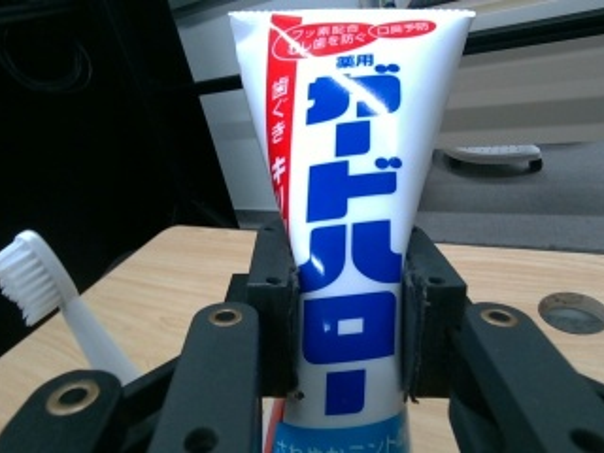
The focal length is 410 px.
<question>What distance separates point x=314, y=216 from the camera? Measure in centimeters.</question>
<answer>8.3 centimetres</answer>
<question>What's the range from the camera to point x=346, y=168? Measure in centimeters.</question>
<answer>8.3 centimetres</answer>
<question>Between the white toothbrush near x=44, y=284 and point x=378, y=397, what's the distance? Measure in centimeters.</question>
<answer>9.7 centimetres</answer>
